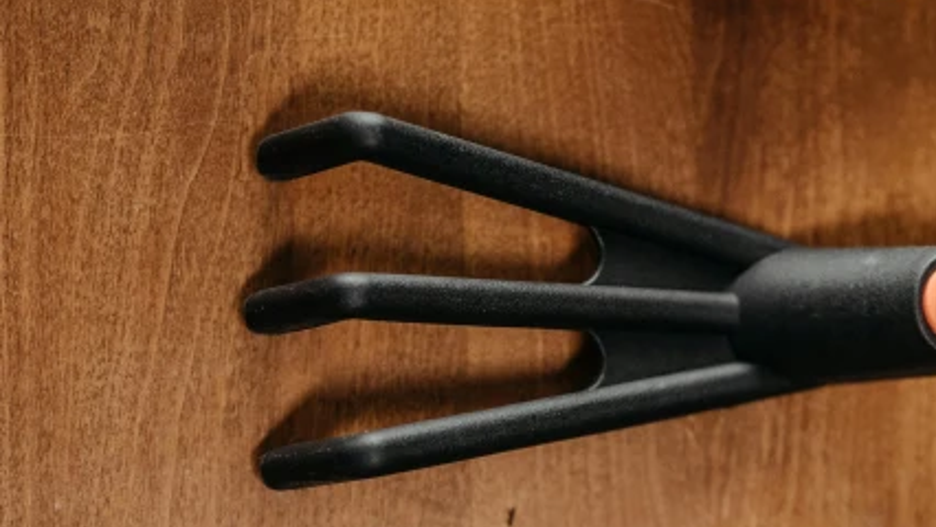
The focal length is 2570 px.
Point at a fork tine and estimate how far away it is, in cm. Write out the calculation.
Position in the image: (508, 183)
Opposite edges: (271, 135), (781, 244)
Apparent size = √((781 - 271)² + (244 - 135)²) = 522 px
Physical size ≈ 12.8 cm
Depth = focal length × physical size / apparent size = 2570 × 12.8 / 522 = 63.0 cm
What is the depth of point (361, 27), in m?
0.65
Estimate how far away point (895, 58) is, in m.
0.68
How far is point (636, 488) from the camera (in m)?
0.67
